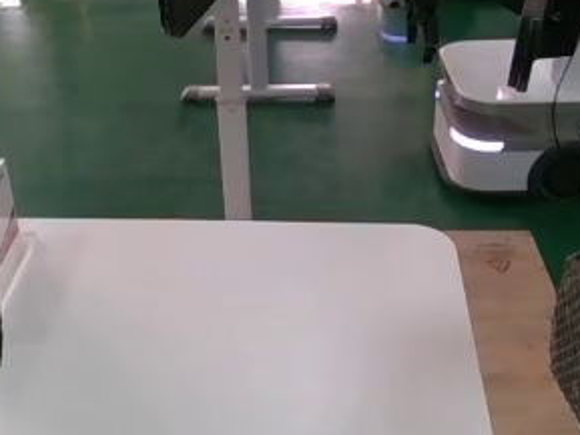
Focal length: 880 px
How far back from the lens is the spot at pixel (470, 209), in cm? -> The spot at pixel (470, 209) sits about 255.0 centimetres away.
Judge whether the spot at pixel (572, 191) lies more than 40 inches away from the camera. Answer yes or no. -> Yes
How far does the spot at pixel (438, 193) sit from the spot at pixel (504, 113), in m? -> I get 0.434 metres.
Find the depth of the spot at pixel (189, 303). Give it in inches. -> Close to 34.4 inches.
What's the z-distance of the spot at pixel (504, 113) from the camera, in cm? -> The camera is 223.9 centimetres from the spot at pixel (504, 113).
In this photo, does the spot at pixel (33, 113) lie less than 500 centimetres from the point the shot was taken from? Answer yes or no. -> Yes
